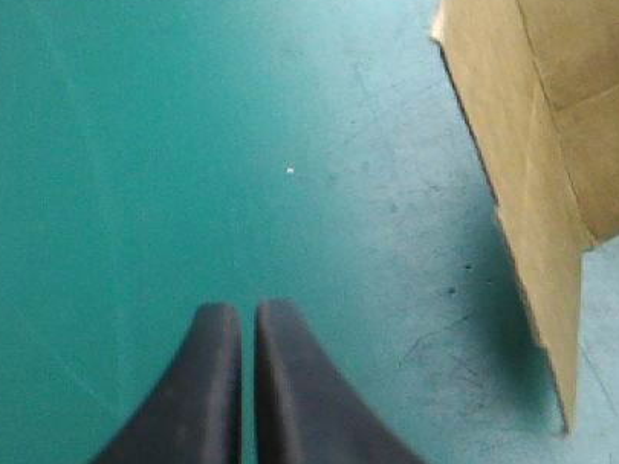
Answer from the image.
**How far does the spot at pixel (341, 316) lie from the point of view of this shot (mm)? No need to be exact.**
367 mm.

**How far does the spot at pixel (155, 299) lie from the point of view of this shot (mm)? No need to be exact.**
388 mm.

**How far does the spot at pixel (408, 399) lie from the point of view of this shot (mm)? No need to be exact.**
351 mm.

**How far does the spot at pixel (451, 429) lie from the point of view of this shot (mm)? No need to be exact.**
345 mm.

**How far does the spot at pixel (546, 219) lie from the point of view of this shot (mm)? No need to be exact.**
294 mm.

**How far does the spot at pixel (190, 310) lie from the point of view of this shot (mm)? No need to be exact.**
382 mm.

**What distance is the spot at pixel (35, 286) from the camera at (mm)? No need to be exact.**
403 mm.

